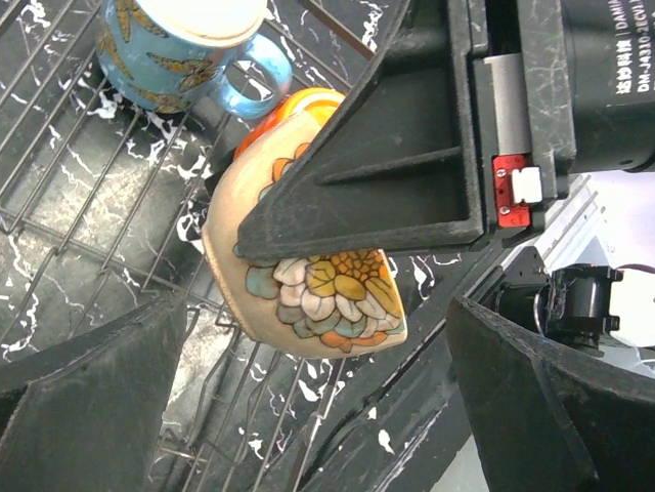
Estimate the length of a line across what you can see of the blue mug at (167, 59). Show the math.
Physical span ≈ 13.2 cm
Edge pixels: (98, 59), (288, 59)
Span in pixels = 288 - 98 = 190 px
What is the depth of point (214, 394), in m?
0.362
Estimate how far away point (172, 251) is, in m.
0.356
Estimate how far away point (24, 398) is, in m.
0.068
